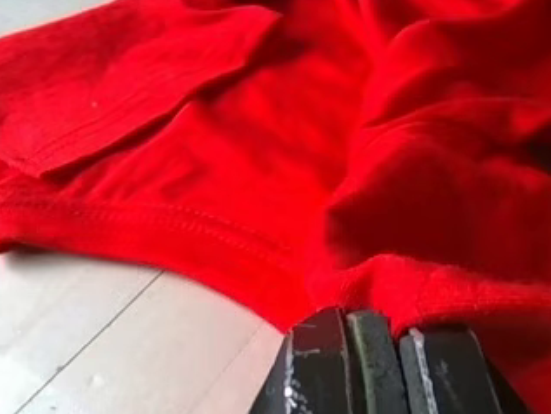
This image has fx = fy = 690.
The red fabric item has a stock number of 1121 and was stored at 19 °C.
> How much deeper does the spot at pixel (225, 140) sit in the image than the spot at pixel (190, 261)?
Roughly 40 mm.
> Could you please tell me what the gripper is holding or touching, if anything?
The gripper is touching a piece of red fabric.
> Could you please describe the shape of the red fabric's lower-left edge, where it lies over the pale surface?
A gentle curve
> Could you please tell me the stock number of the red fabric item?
Stock number 1121
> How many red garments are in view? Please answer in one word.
One
